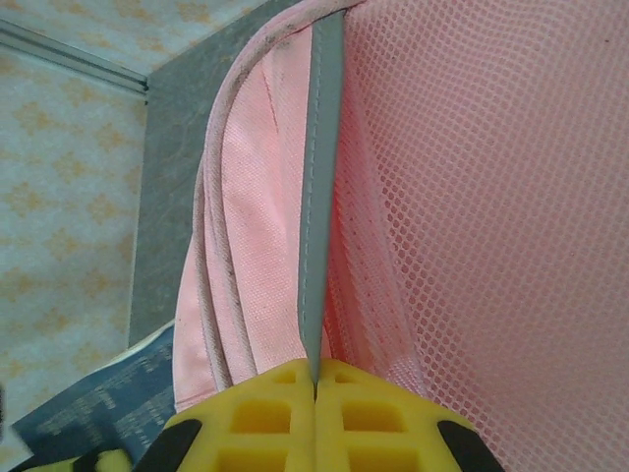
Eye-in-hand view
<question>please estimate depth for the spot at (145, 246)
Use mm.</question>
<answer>Its depth is about 670 mm.</answer>
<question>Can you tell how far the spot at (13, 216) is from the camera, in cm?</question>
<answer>Roughly 63.6 cm from the viewpoint.</answer>
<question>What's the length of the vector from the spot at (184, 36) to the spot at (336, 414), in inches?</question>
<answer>Approximately 26.6 in.</answer>
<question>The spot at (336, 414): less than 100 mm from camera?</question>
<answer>yes</answer>
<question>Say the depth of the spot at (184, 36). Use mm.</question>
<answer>Looks like 606 mm.</answer>
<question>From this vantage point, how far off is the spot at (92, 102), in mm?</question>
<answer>The depth is 722 mm.</answer>
